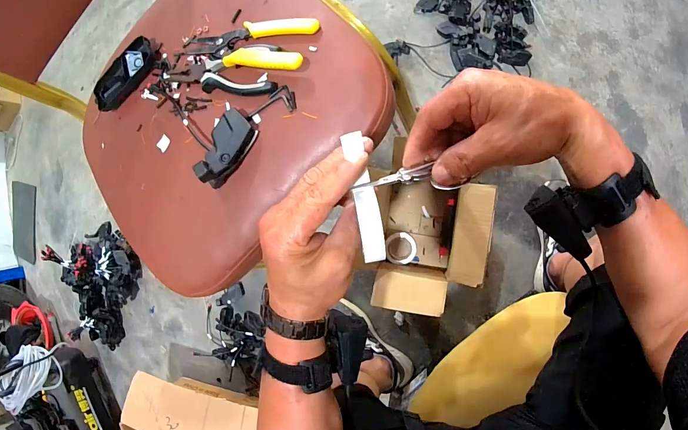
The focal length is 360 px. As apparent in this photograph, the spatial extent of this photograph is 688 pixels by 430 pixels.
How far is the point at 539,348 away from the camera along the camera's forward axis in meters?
0.463

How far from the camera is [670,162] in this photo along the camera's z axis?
630mm

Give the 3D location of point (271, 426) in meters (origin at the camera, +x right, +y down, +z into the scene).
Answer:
(-0.071, 0.197, 0.293)

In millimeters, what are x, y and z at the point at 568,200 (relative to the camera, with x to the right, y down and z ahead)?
(179, -11, 250)

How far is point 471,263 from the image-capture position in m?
0.631

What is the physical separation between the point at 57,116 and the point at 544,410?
1.681 metres

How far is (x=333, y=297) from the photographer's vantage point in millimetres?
276

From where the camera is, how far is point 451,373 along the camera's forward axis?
52.8cm

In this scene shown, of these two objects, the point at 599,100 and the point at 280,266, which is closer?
the point at 280,266

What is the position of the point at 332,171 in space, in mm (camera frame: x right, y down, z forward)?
(-8, -30, 253)

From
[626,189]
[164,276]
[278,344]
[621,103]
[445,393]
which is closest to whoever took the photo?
[626,189]

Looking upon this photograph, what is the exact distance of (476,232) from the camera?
2.061 feet

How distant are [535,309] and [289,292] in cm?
42.9

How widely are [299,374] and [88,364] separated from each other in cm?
114.6

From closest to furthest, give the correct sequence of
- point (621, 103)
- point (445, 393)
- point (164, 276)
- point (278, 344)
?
point (278, 344), point (164, 276), point (445, 393), point (621, 103)

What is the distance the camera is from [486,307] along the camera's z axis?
77.1 cm

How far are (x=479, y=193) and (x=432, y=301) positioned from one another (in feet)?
0.726

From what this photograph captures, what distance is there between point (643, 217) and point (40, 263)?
1839 mm

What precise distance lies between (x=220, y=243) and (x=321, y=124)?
170mm

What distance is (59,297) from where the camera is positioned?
1.117m

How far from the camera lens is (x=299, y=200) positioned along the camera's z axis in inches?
9.94

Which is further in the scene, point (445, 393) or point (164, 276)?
point (445, 393)

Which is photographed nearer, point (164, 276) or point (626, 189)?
point (626, 189)
